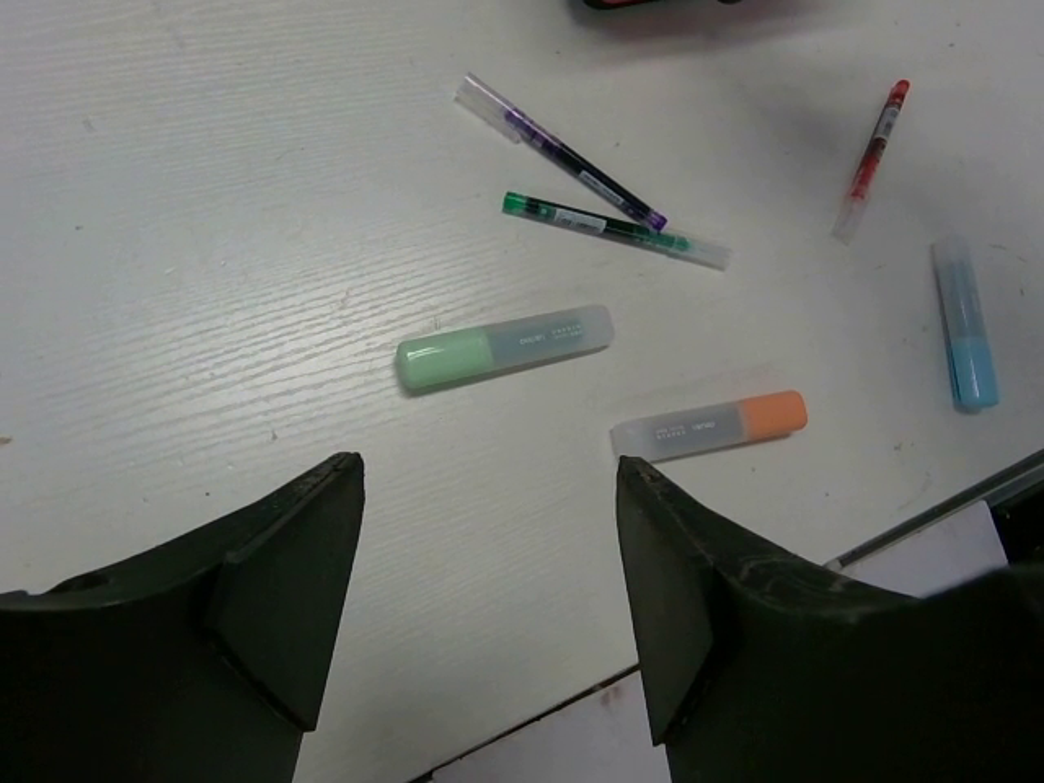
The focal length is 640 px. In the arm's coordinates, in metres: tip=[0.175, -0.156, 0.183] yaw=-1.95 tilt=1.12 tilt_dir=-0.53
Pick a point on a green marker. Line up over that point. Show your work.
Green marker: at (679, 245)
Where the gripper would land: (391, 502)
Offset right in the image ≈ 0.160 m
Offset up in the image ≈ 0.152 m
Image right, in the arm's axes = (cos(yaw), sin(yaw)) = (cos(-1.95), sin(-1.95)) = (-0.370, -0.929)
Image up, in the arm's axes = (-sin(yaw), cos(yaw)) = (0.929, -0.370)
Move = offset right × image right + offset up × image up = 0.160 × (-0.370, -0.929) + 0.152 × (0.929, -0.370) = (0.082, -0.205) m
Target = tip + move = (0.175, -0.156) + (0.082, -0.205) = (0.257, -0.361) m
Length of the move = √(0.082² + (-0.205)²) = 0.221 m
Lined up already (within 0.02 m)? 0.221 ≥ 0.02, so no
